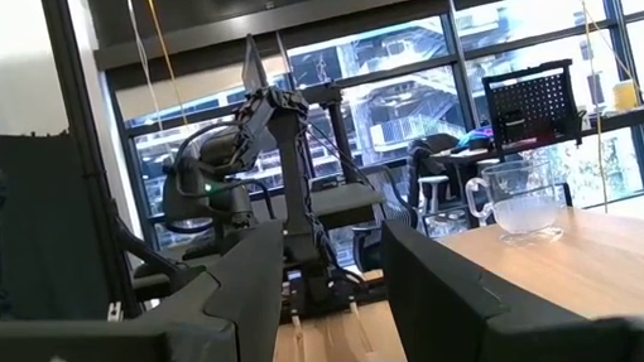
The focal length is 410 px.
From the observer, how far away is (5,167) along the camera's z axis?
268.1 centimetres

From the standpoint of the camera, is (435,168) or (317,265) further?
(435,168)

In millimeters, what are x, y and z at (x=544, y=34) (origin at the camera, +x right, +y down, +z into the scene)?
(2035, -1344, 3793)

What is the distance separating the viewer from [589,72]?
3833 mm

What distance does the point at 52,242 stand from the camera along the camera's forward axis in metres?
2.792

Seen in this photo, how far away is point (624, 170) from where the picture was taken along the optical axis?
3.592 m

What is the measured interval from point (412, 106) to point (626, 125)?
1.594 m

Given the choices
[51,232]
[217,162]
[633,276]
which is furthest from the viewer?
[51,232]

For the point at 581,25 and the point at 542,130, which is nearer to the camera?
the point at 542,130

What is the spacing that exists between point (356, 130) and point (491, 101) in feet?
4.974

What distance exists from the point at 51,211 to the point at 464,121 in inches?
137.71

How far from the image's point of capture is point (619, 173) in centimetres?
359.1

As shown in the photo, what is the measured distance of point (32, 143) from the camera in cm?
286.2

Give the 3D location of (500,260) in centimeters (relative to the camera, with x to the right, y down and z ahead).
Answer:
(18.6, 8.3, 44.0)

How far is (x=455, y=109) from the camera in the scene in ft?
12.469

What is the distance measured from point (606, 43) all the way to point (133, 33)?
4.265 meters

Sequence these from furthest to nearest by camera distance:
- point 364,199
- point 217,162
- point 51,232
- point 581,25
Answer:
point 581,25
point 51,232
point 364,199
point 217,162

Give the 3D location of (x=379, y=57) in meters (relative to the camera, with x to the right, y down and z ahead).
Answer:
(0.523, -1.139, 3.751)

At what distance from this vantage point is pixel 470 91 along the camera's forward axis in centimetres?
378.0

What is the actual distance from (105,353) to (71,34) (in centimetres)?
84.9

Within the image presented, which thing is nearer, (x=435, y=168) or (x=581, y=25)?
(x=435, y=168)

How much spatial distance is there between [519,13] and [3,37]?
4440 millimetres

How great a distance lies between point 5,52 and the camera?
3071mm
